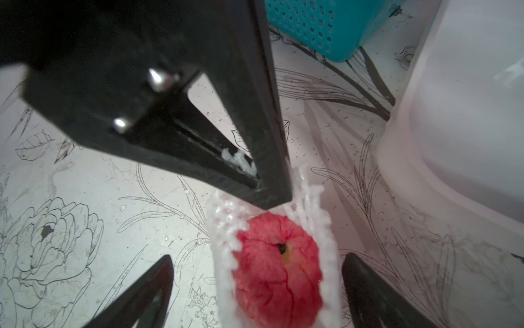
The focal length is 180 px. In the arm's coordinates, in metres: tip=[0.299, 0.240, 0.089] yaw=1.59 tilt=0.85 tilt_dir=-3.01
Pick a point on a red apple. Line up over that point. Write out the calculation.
Red apple: pixel (277, 276)
Where the gripper would land: (261, 264)
Error right in the image: about 0.009 m
Error up in the image: about -0.006 m
Image right, in the arm's axes = (cos(yaw), sin(yaw)) = (cos(1.59), sin(1.59)) = (-0.019, 1.000)
Image up, in the arm's axes = (-sin(yaw), cos(yaw)) = (-1.000, -0.019)
Move = error right * image right + error up * image up = 0.009 * (-0.019, 1.000) + (-0.006) * (-1.000, -0.019) = (0.006, 0.009) m
Goal = tip + move = (0.299, 0.240) + (0.006, 0.009) = (0.305, 0.249) m
Length of the move = sqrt(0.006^2 + 0.009^2) = 0.011 m
Lined up before moving (within 0.02 m)? 0.011 < 0.02, so yes
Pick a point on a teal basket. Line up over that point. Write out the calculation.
Teal basket: pixel (332, 25)
Where the gripper would land: (261, 264)
Error right in the image: about 0.068 m
Error up in the image: about 0.191 m
Image right, in the arm's axes = (cos(yaw), sin(yaw)) = (cos(1.59), sin(1.59)) = (-0.019, 1.000)
Image up, in the arm's axes = (-sin(yaw), cos(yaw)) = (-1.000, -0.019)
Move = error right * image right + error up * image up = 0.068 * (-0.019, 1.000) + 0.191 * (-1.000, -0.019) = (-0.192, 0.064) m
Goal = tip + move = (0.299, 0.240) + (-0.192, 0.064) = (0.107, 0.304) m
Length of the move = sqrt((-0.192)^2 + 0.064^2) = 0.202 m
Lined up before moving (within 0.02 m)? 0.202 >= 0.02, so no
